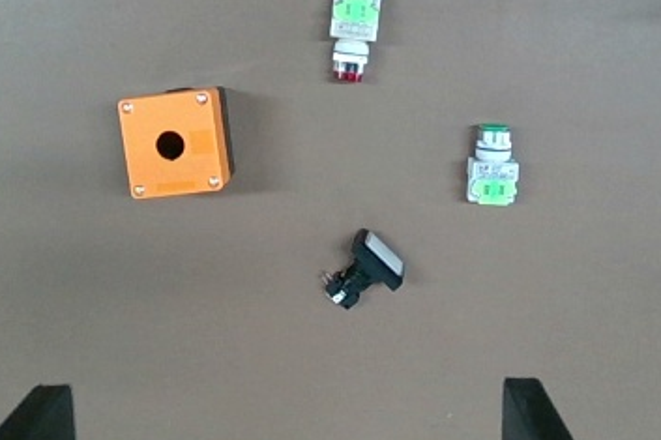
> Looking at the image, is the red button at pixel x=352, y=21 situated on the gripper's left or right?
right
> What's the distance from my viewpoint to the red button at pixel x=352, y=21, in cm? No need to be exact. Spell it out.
fifty-seven centimetres
